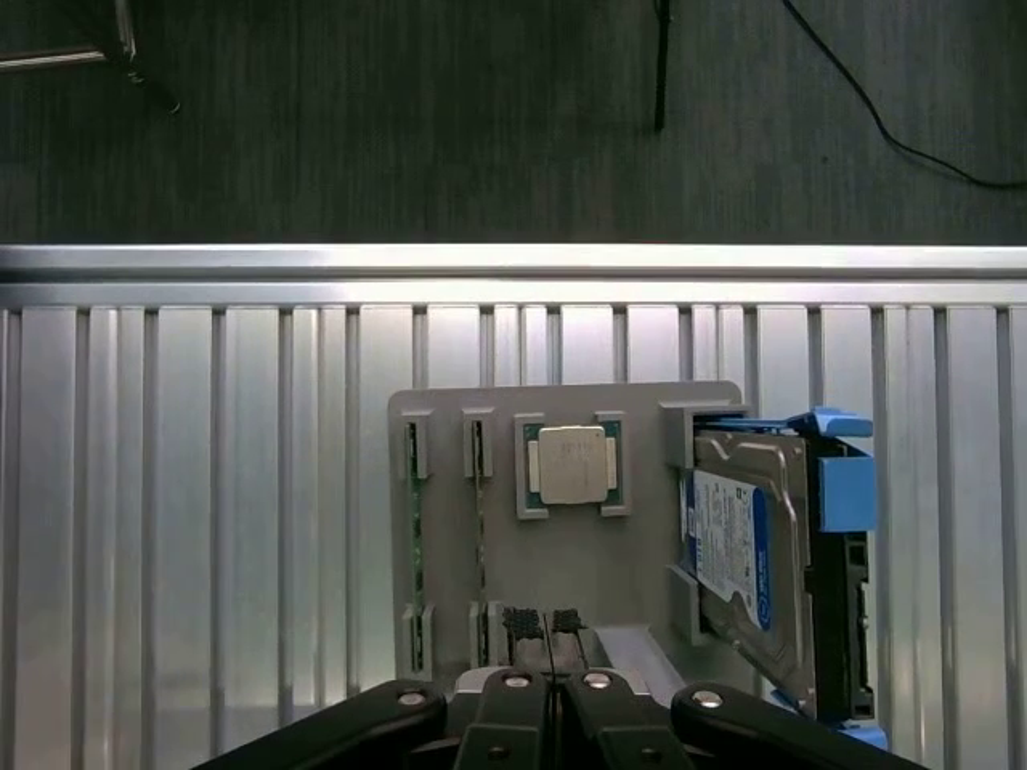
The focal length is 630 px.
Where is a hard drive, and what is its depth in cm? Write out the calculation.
Location: (779, 578)
Opposite edges: (770, 432), (780, 694)
Size in the image = sqrt((780 - 770)^2 + (694 - 432)^2) = 262 px
Real size ≈ 10.3 cm
Distance = focal length * real size / size in the image = 630 * 10.3 / 262 = 24.8 cm
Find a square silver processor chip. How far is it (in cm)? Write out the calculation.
Location: (572, 449)
Opposite edges: (572, 427), (572, 504)
Size in the image = 504 - 427 = 77 px
Real size ≈ 4.3 cm
Distance = focal length * real size / size in the image = 630 * 4.3 / 77 = 35.2 cm
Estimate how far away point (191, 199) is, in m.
1.209
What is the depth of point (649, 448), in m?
0.370
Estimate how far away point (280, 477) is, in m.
0.371
